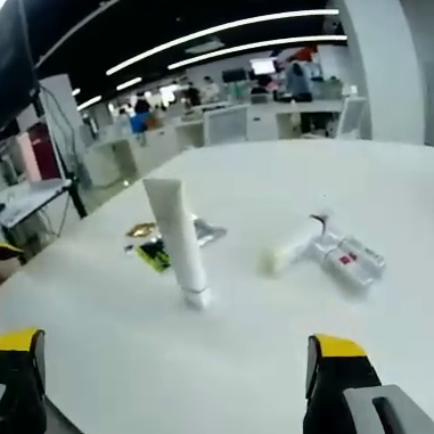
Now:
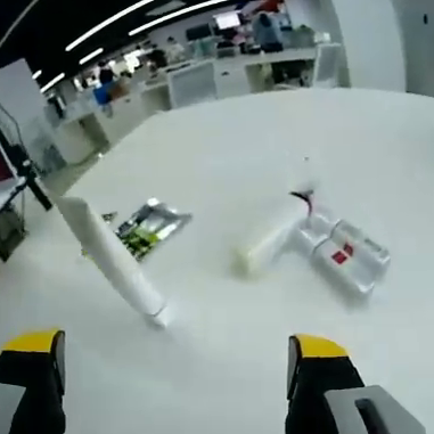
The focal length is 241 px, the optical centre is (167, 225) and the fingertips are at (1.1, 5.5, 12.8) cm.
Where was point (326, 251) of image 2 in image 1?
[335, 256]
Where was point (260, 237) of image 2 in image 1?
[284, 245]
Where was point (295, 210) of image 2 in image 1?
[312, 228]
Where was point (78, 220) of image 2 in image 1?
[165, 195]
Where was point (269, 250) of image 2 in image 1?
[290, 255]
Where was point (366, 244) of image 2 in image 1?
[366, 253]
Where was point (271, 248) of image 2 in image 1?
[292, 254]
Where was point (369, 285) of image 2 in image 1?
[368, 280]
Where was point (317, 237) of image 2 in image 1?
[328, 247]
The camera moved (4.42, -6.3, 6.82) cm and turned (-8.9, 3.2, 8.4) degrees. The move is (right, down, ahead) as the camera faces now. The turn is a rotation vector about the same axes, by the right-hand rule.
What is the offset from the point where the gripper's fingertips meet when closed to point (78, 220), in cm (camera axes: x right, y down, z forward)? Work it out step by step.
Same point in image 1: (165, 195)
Lens distortion: too large to triangulate
Depth by eye: about 17.8 cm
Right of the camera: about -7.0 cm
Down from the camera: about -0.4 cm
From the fingertips = (right, down, depth) - fingertips = (-7.0, -0.4, 17.8) - (1.1, 5.5, 12.8) = (-8.1, -5.9, 5.0) cm
Between the fingers? no
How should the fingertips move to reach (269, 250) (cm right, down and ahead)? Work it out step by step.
Same point in image 1: (290, 255)
Lens distortion: noticeable, but triangulation still works here
With the camera's turn undone = (290, 255) rotated by (8.9, -3.2, -8.4) degrees = (274, 200)
Parallax in y = 200 - 250 = -50 px
Pixels from centre = 200 - 225 = -25 px
Depth = (focal length * move down - pixels from centre * move ahead) / parallax = (241 * (-6.3) - (-25) * 6.82) / (-50) = (-1518.3 - (-170.5)) / (-50) = -1347.8 / (-50) = 27.0 cm
Right of the camera: about 12.1 cm
Down from the camera: about 2.9 cm
From the fingertips = (right, down, depth) - fingertips = (12.1, 2.9, 27.0) - (1.1, 5.5, 12.8) = (11.0, -2.6, 14.2) cm
Between the fingers? no
